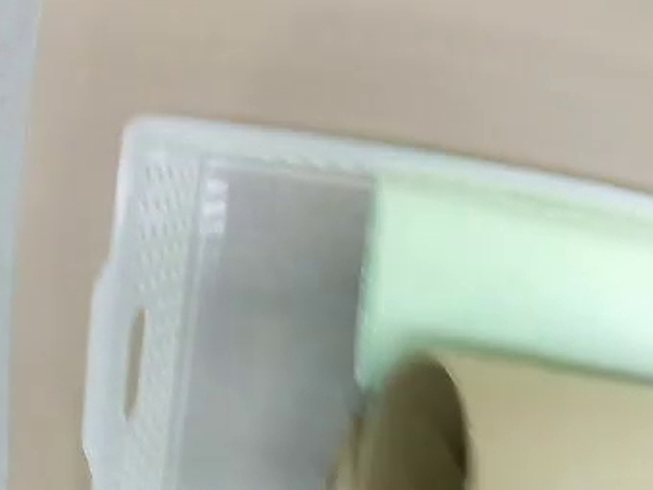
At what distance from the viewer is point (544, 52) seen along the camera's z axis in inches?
11.86

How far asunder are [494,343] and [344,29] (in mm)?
159

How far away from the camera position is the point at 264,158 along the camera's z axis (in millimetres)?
323

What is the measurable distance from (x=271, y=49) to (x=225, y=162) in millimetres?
58

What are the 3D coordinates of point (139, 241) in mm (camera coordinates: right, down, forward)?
(-77, -2, 281)

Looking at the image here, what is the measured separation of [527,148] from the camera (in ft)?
1.012

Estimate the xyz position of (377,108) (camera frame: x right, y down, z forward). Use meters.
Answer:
(0.024, -0.063, 0.314)

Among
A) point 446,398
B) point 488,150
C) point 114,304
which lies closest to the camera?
point 446,398

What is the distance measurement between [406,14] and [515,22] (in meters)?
0.050

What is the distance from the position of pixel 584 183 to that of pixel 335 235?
0.119 metres

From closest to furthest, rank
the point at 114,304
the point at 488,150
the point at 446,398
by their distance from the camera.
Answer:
the point at 446,398 < the point at 114,304 < the point at 488,150

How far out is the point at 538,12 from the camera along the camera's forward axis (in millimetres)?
299

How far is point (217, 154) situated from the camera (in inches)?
12.78

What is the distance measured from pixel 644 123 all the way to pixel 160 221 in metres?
0.226

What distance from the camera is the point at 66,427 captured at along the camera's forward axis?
350 millimetres

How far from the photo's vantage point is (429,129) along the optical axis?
31.3 cm

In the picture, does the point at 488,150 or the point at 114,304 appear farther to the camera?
the point at 488,150

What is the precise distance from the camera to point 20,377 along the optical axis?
13.76 inches

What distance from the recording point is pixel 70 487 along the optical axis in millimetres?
354

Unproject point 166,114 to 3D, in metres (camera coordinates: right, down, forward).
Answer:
(-0.076, -0.064, 0.325)

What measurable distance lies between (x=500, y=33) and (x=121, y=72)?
18.0cm

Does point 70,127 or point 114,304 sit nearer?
point 114,304

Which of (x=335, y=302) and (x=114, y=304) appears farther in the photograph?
(x=335, y=302)
